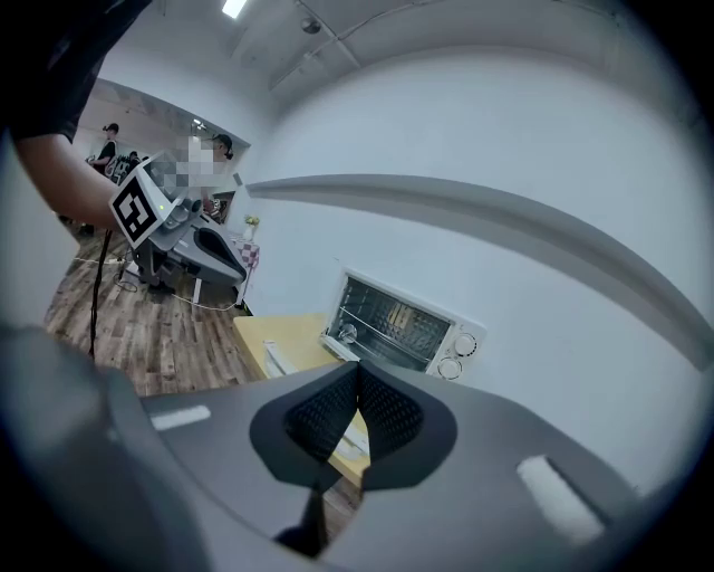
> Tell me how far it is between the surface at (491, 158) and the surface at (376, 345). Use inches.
About 35.5 in
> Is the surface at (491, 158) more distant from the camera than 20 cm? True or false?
True
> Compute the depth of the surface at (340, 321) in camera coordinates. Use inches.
About 22.7 in
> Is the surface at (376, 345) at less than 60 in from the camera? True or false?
True
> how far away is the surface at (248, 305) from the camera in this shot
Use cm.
About 180.4 cm
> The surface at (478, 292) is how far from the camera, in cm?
About 62.3 cm
